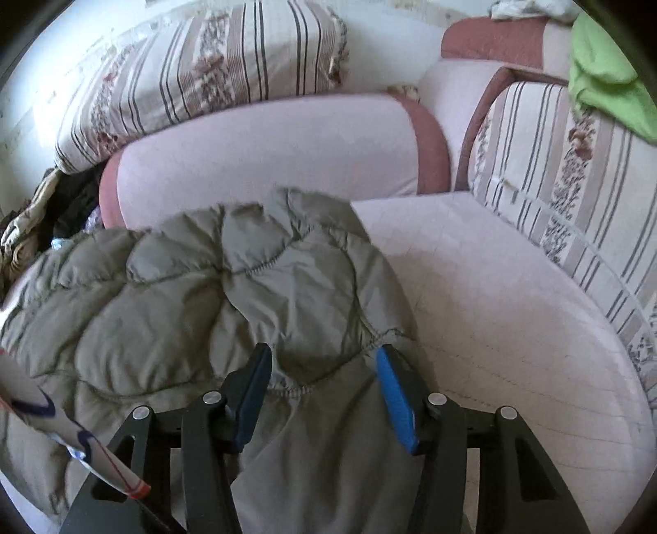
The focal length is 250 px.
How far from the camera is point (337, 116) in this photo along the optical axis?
407 millimetres

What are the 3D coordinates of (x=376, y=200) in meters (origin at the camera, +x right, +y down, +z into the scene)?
(0.099, -0.160, 0.458)

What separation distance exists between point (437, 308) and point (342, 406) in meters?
0.19

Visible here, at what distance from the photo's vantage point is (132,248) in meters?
0.18

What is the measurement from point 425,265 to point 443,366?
0.473 ft

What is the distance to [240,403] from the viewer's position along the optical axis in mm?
71

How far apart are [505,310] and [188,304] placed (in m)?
0.31

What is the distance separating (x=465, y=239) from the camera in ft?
1.15

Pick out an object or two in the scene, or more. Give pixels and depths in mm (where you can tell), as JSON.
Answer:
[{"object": "jacket", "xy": [214, 296], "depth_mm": 146}, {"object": "striped cushion", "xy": [575, 173]}, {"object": "green cloth", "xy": [604, 74]}]

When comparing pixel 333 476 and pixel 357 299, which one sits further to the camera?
pixel 357 299

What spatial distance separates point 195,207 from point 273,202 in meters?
0.30

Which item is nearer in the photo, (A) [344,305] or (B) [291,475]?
(B) [291,475]

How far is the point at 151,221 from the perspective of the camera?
0.41 meters

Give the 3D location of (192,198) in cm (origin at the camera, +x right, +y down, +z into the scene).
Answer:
(-24.6, -15.8, 40.5)

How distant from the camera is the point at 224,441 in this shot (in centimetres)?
5.9

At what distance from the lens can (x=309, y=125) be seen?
402 mm

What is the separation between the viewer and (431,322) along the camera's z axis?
0.776 ft

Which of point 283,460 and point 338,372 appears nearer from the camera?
point 283,460
